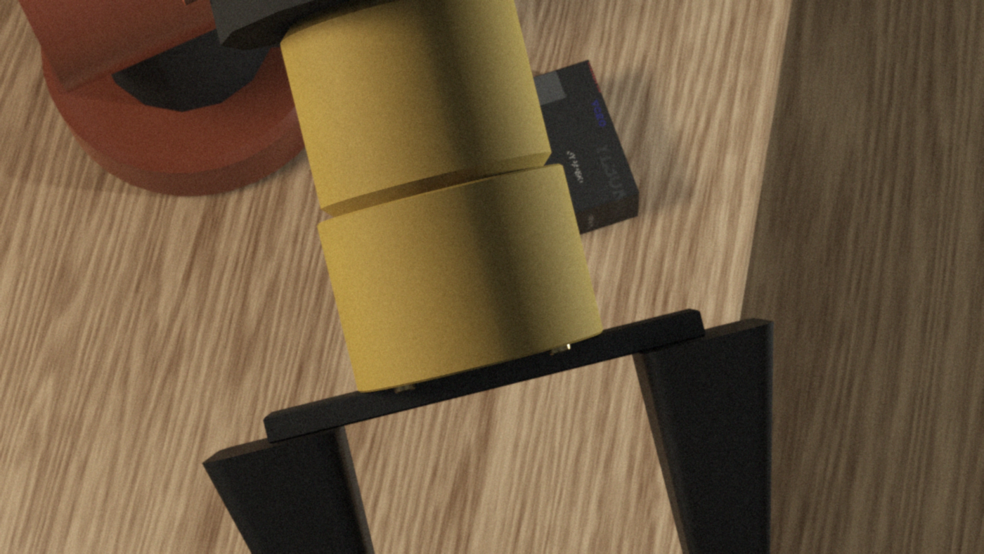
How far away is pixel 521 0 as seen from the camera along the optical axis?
94.6 centimetres

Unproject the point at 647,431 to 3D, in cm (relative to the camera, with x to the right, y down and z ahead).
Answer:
(6.6, 6.6, 87.5)

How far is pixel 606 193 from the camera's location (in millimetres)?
880

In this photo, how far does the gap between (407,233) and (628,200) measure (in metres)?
0.464

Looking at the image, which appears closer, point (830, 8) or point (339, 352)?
point (339, 352)

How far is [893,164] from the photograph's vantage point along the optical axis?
1769 mm

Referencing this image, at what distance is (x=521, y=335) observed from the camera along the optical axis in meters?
0.429

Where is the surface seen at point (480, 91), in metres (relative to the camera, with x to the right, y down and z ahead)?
(-0.002, -0.039, 0.432)

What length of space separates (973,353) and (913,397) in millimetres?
64

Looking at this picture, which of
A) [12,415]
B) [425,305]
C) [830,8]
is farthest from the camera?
[830,8]

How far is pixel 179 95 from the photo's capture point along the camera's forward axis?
88.2 centimetres

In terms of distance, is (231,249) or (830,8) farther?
(830,8)

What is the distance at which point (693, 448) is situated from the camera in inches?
17.31

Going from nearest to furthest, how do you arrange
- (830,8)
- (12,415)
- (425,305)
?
(425,305) < (12,415) < (830,8)

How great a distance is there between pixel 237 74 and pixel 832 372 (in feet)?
3.041

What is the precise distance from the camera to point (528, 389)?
34.79 inches

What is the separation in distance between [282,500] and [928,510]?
1301 millimetres

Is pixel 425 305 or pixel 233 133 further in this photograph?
pixel 233 133

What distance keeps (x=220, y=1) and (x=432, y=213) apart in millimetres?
66

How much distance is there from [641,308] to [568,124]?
8.6cm

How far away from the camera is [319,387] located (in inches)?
34.98

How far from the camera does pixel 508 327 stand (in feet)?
1.404

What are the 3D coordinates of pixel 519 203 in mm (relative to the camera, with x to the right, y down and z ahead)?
(6, -15, 432)
